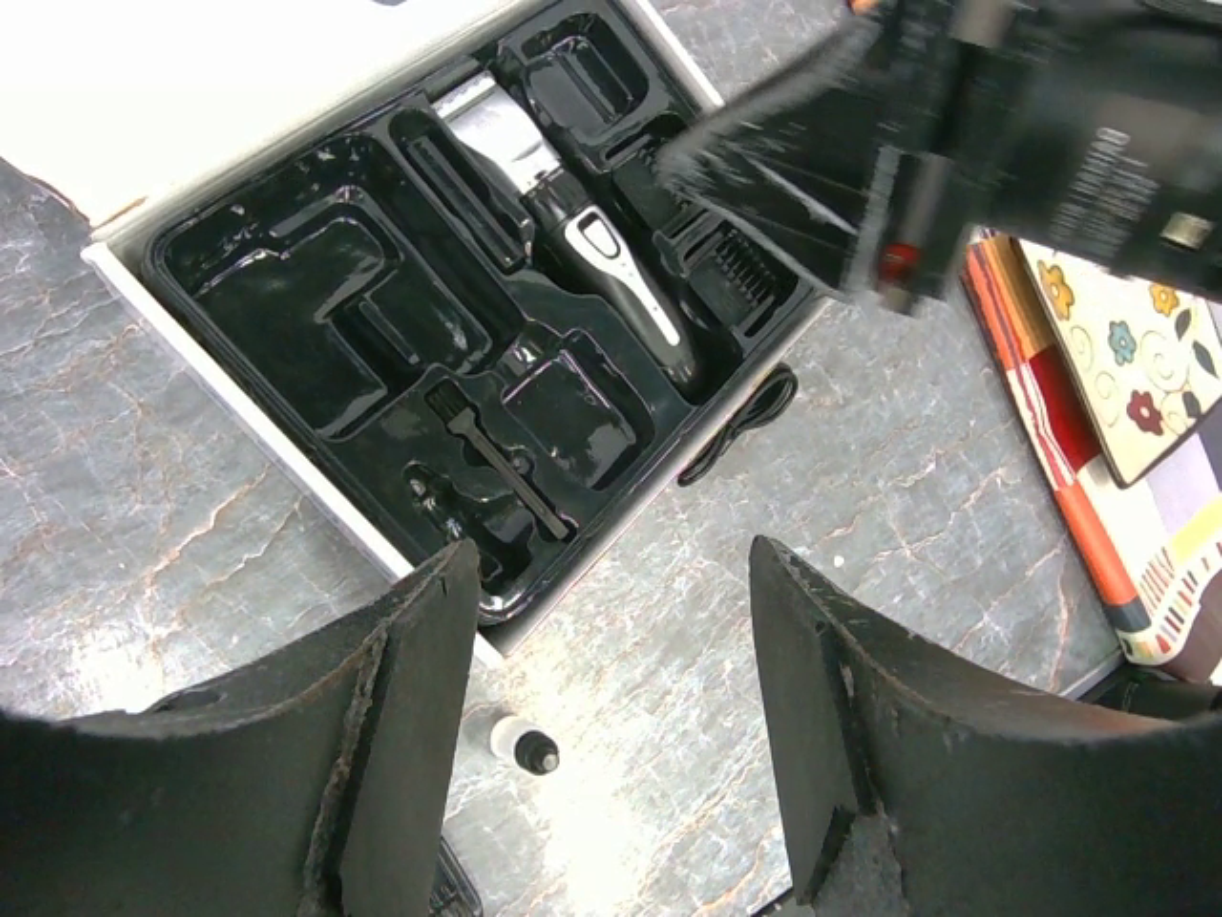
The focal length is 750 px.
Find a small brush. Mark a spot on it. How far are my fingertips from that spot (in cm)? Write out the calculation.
Where the fingertips would meet: pixel (613, 554), depth: about 14.9 cm
Small brush: pixel (447, 400), depth: about 30.5 cm
Ahead = object depth - fingertip depth = 30.5 - 14.9 = 15.6 cm
Right of the fingertips: about -6.9 cm
Down from the fingertips: about -4.3 cm
Distance = sqrt(ahead^2 + right^2 + down^2) = sqrt(15.6^2 + (-6.9)^2 + (-4.3)^2) = 17.6 cm
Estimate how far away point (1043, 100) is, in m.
0.160
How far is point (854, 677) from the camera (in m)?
0.085
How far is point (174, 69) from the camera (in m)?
0.269
